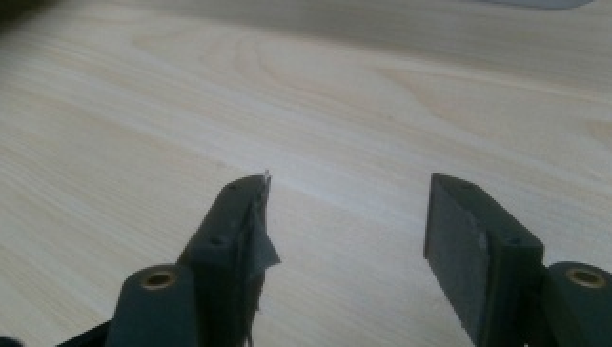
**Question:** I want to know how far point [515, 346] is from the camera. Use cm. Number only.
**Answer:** 7.4

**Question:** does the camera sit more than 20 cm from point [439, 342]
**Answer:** nope

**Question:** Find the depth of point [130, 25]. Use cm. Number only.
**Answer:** 26.0

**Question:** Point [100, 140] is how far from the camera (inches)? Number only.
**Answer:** 8.6

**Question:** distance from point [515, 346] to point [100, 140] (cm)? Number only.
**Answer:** 21.2

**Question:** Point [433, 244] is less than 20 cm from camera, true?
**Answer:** yep

